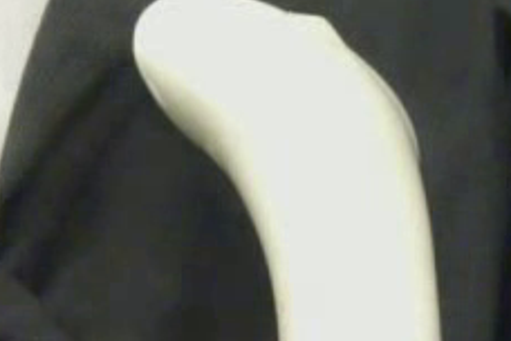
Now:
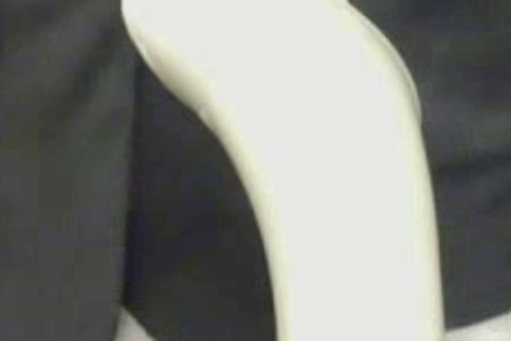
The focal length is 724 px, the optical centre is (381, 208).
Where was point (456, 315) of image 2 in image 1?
out of view
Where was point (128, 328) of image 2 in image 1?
out of view
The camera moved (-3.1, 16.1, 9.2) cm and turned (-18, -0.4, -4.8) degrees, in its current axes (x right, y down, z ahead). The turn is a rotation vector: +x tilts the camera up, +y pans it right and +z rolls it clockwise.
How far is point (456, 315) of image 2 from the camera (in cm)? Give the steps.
Match in image 1: out of view, so can't triangulate
Depth ≈ 31.7 cm
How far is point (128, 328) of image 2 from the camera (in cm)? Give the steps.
Match in image 1: out of view, so can't triangulate
Depth ≈ 27.3 cm
